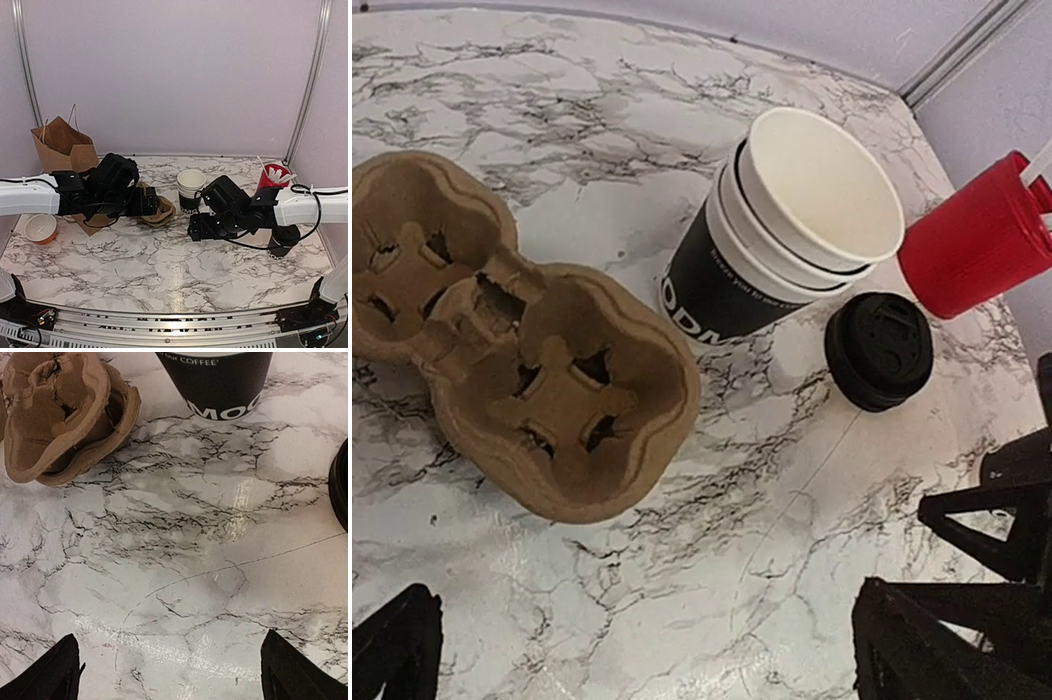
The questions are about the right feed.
> Give me the fingertip distance to the brown two-cup pulp carrier at pixel column 494, row 329. Measure in centimetres. No need to be exact. Just the number.
15
